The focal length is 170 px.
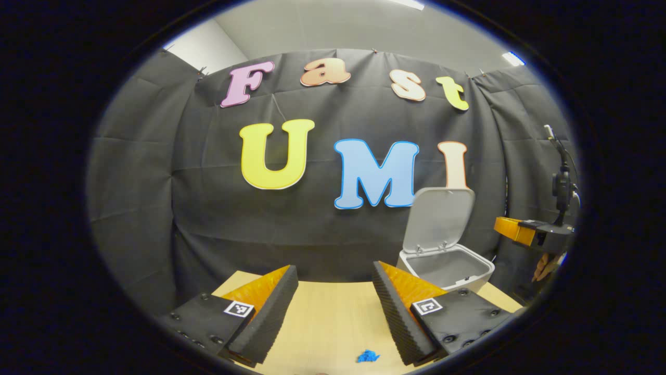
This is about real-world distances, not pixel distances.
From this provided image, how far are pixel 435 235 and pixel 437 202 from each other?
114 millimetres

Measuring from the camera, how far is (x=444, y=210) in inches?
15.39

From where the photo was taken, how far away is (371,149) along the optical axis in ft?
2.412

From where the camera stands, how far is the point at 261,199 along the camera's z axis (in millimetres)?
728

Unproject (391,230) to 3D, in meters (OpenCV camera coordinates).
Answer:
(0.284, 0.214, 0.743)

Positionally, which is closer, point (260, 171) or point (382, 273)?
point (382, 273)

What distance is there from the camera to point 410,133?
0.738m

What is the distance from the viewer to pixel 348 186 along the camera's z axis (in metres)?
0.735

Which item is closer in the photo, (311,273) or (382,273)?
(382,273)

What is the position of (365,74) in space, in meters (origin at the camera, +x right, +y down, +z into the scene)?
(0.196, -0.766, 0.726)

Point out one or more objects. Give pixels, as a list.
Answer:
- wooden desktop [333, 317]
- small blue scrap [367, 355]

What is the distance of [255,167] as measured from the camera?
0.718 m

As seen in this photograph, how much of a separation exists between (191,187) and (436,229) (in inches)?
45.81

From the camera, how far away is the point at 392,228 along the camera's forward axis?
2.439ft

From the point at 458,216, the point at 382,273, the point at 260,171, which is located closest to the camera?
the point at 382,273

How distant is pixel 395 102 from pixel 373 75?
23.9 centimetres

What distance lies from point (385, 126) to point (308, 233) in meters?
0.693

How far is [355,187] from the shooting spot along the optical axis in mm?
736
